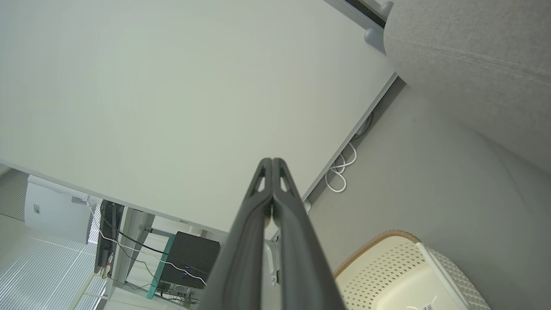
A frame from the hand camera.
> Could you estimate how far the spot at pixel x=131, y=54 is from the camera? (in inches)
Roughly 23.1 inches from the viewpoint.
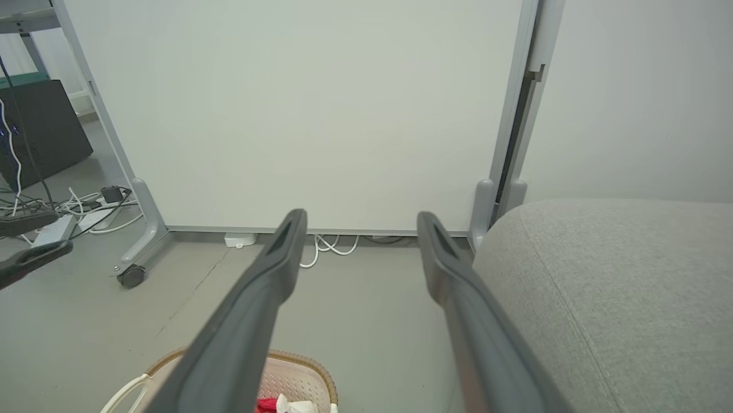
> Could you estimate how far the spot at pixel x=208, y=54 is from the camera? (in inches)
Roughly 23.4 inches from the viewpoint.
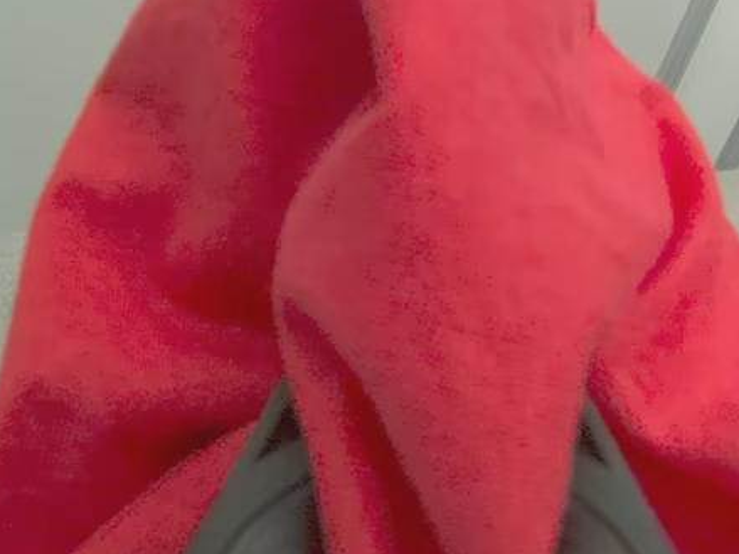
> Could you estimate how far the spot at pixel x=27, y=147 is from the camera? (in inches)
Roughly 23.5 inches from the viewpoint.
